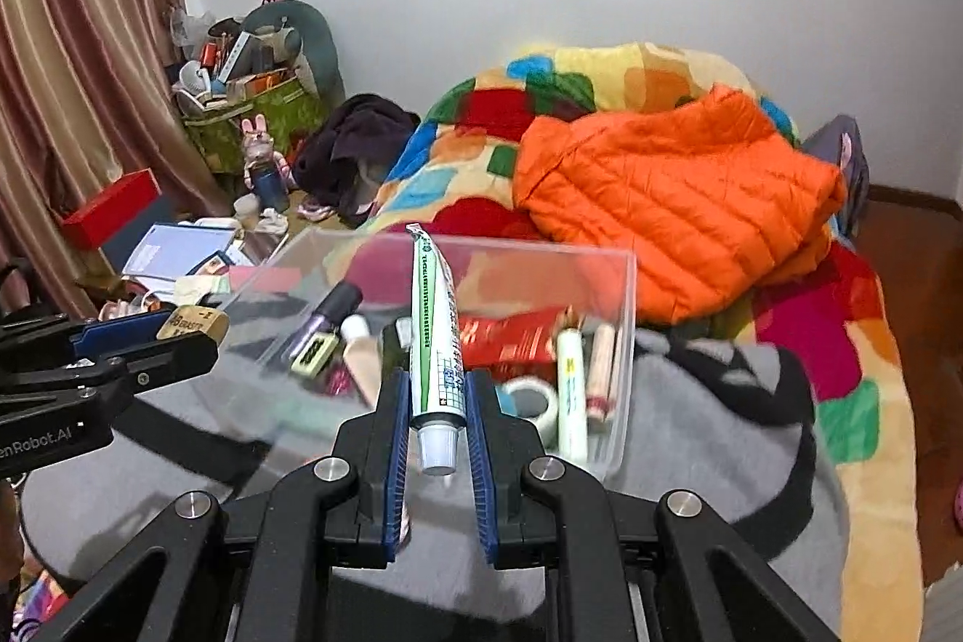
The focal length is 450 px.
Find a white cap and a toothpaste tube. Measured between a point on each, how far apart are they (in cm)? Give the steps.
White cap: pixel (437, 438), depth ≈ 10.5 cm
Toothpaste tube: pixel (437, 366), depth ≈ 12.0 cm
Offset across the image ≈ 1.5 cm
Depth offset = 12.0 - 10.5 = 1.5 cm
Total distance = sqrt(offset across the image^2 + depth offset^2) = sqrt(1.5^2 + 1.5^2) = 2.1 cm
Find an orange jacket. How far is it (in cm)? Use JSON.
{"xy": [716, 205], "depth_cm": 43.3}
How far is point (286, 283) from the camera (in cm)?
34.0
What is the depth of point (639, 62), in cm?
74.4
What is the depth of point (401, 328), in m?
0.28
